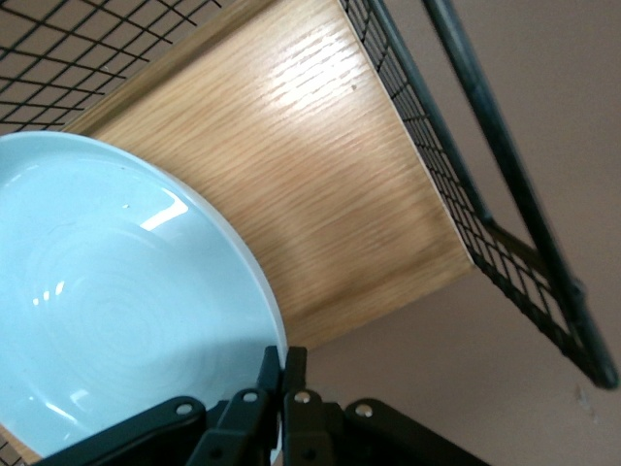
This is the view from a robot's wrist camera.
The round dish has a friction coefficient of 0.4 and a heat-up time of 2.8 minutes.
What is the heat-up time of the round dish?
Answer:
Its heat-up time is 2.8 minutes.
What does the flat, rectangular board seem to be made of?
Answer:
It seems to be made of wood.
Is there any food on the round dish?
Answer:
No, it's empty.
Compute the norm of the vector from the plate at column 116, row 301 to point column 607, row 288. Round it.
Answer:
about 0.38 m
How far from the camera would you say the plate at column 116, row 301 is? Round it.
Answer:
about 0.18 m
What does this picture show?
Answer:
A black gripper is at the edge of a pale blue dish, which is over a wooden board with black wire mesh around it.
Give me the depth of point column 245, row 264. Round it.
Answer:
about 0.14 m
